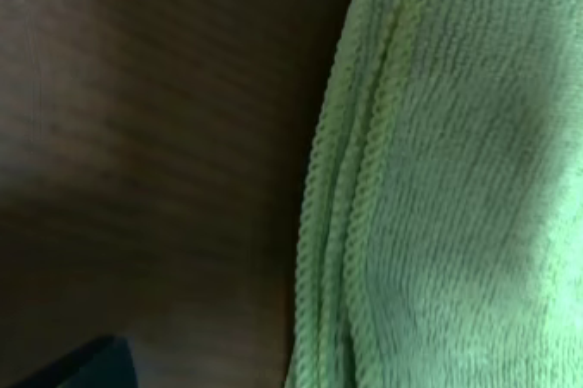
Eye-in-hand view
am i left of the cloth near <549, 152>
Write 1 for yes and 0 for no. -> 1
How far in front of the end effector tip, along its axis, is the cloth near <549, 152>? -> 6.2 centimeters
